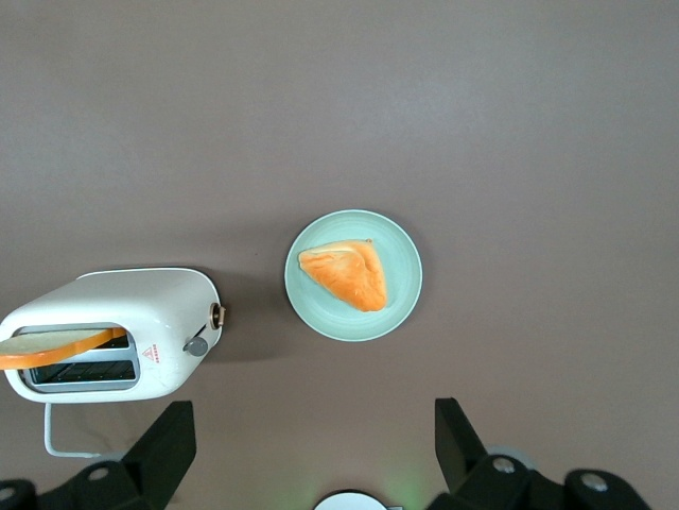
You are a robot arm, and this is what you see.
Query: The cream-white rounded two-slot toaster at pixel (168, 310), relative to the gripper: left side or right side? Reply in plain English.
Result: With the gripper as reference, the cream-white rounded two-slot toaster at pixel (168, 310) sits to the left.
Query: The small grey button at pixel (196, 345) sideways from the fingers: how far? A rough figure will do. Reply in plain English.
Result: The side offset from the fingertips to the small grey button at pixel (196, 345) works out to 169 millimetres to the left.
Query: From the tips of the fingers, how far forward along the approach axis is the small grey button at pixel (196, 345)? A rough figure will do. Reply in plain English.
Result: Only counting the approach direction, the small grey button at pixel (196, 345) is forward of the fingertip plane by 324 millimetres.
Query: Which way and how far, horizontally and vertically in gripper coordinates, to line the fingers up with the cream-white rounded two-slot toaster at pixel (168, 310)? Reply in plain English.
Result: In the gripper's frame, pointing the fingers straight at the cream-white rounded two-slot toaster at pixel (168, 310) calls for a shift of 203 millimetres to the left and 55 millimetres down.
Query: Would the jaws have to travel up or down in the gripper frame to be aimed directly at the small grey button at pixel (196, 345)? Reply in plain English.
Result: For pointing at the small grey button at pixel (196, 345), the required vertical shift in the gripper's own frame is down.
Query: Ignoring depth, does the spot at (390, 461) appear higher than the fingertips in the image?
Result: No.
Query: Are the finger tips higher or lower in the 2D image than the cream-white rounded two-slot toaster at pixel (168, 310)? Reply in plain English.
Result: In the 2D image, the finger tips appear lower than the cream-white rounded two-slot toaster at pixel (168, 310).
